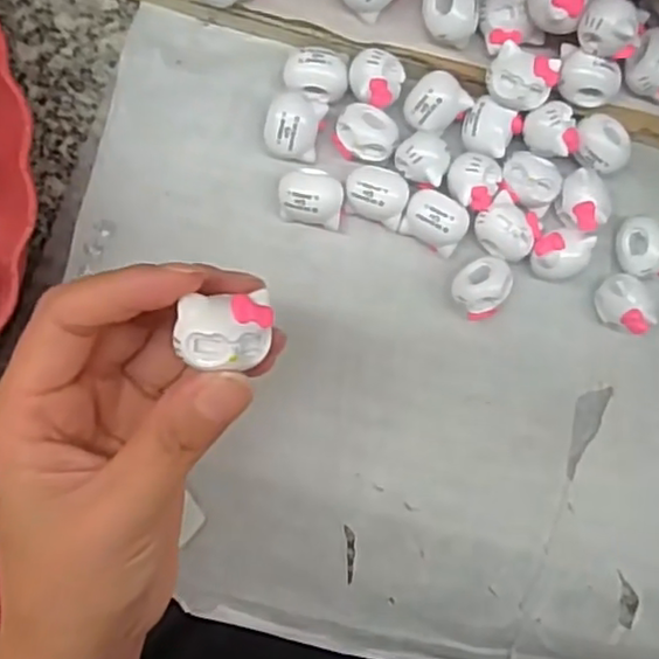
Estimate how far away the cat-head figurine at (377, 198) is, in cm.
29.5
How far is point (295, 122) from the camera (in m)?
0.283
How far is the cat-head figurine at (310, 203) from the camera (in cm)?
29.3
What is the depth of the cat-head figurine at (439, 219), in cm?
29.7
